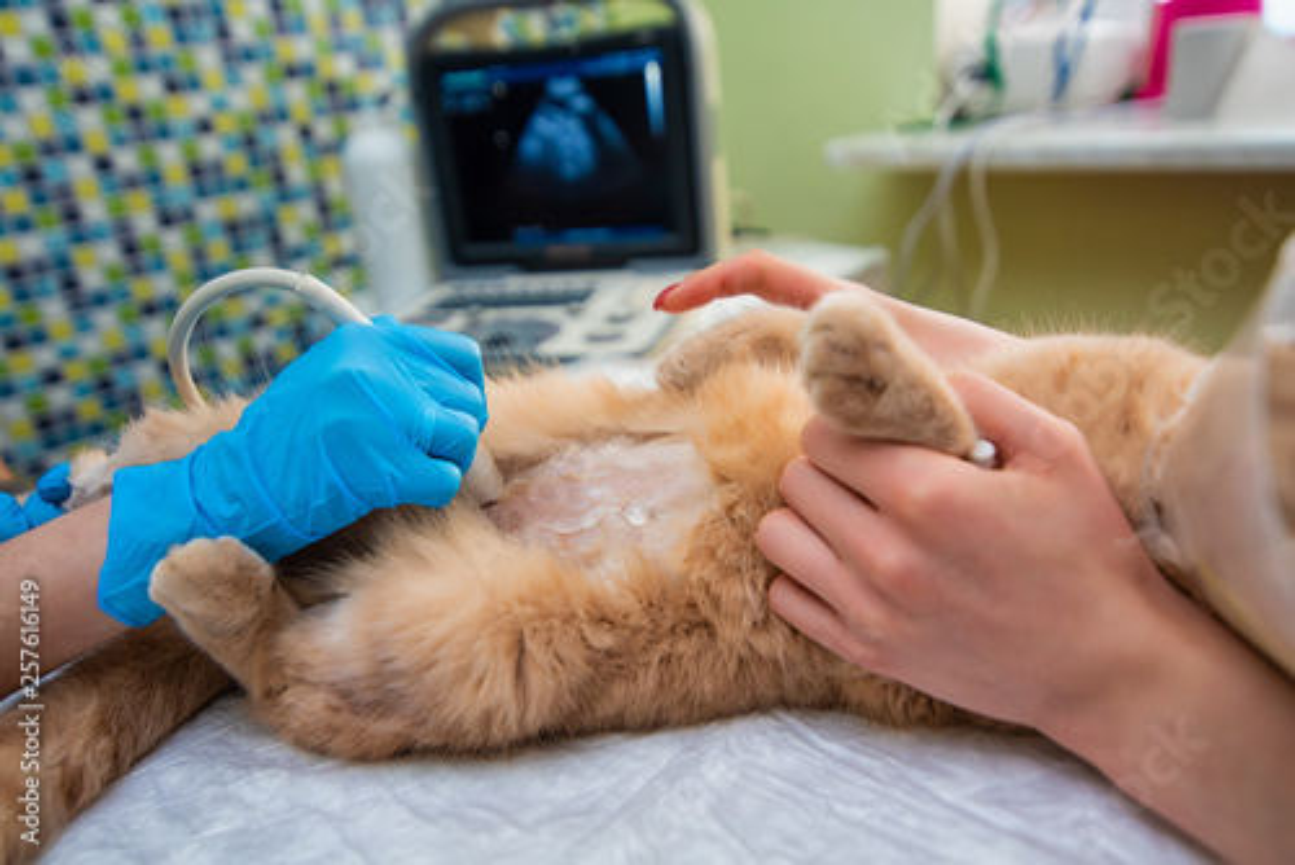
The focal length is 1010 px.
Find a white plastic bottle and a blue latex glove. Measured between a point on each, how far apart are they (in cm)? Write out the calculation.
White plastic bottle: pixel (387, 213), depth ≈ 86.5 cm
Blue latex glove: pixel (306, 457), depth ≈ 38.4 cm
Gap in the image plane ≈ 21.8 cm
Depth gap = 86.5 - 38.4 = 48.1 cm
Distance = sqrt(gap in the image plane^2 + depth gap^2) = sqrt(21.8^2 + 48.1^2) = 52.8 cm
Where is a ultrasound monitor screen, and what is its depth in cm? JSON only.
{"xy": [563, 154], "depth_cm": 83.6}
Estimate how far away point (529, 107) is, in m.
0.832
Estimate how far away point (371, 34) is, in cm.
88.3
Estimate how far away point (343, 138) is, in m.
0.863
